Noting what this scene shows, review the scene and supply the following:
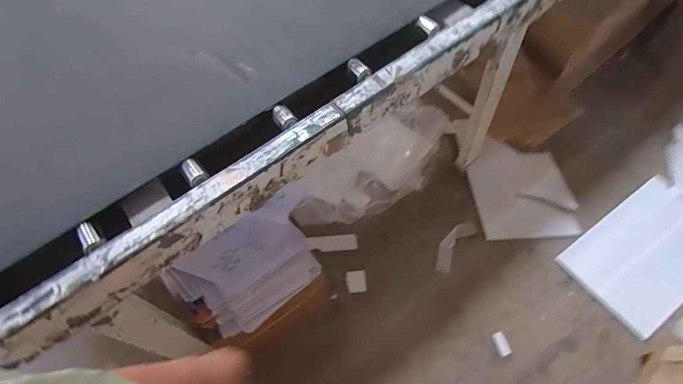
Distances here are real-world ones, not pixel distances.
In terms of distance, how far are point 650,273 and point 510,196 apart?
0.517 meters

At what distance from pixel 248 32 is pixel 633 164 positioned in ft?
5.168

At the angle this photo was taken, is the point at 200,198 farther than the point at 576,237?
No

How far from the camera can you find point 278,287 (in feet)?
3.400

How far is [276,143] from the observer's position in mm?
746

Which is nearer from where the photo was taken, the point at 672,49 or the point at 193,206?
the point at 193,206

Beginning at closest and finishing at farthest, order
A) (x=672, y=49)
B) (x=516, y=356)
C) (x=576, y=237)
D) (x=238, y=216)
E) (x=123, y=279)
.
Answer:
(x=123, y=279), (x=238, y=216), (x=516, y=356), (x=576, y=237), (x=672, y=49)

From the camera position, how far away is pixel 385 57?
902mm

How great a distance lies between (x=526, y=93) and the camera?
4.738 ft

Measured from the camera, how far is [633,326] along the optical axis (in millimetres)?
1293

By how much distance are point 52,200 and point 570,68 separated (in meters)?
2.014

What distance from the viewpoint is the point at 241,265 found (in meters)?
1.028

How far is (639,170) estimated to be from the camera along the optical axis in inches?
60.75

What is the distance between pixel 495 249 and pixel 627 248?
45.9cm

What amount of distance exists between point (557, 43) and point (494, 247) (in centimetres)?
79.6

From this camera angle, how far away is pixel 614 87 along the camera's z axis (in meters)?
1.951

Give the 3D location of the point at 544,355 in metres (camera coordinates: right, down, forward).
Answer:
(0.649, 0.522, 1.259)

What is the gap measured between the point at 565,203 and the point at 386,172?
0.647m

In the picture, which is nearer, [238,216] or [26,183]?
[238,216]

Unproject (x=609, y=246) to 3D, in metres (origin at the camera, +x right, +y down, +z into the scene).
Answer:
(0.967, 0.197, 1.423)

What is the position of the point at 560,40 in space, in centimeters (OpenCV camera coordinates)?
(81.1, -56.1, 145.7)

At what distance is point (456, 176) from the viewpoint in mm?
1565

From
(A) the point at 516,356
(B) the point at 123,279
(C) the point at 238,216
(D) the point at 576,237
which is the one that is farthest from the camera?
(D) the point at 576,237
